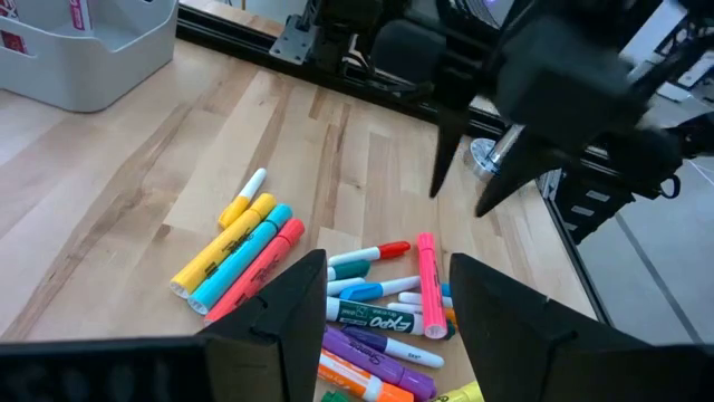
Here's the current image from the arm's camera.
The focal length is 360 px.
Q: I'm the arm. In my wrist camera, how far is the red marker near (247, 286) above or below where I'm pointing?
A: down 9.3 cm
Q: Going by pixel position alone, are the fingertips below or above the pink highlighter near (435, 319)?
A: above
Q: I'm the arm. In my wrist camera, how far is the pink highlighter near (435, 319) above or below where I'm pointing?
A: down 12.6 cm
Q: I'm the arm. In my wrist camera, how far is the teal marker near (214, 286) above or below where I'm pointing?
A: down 8.8 cm
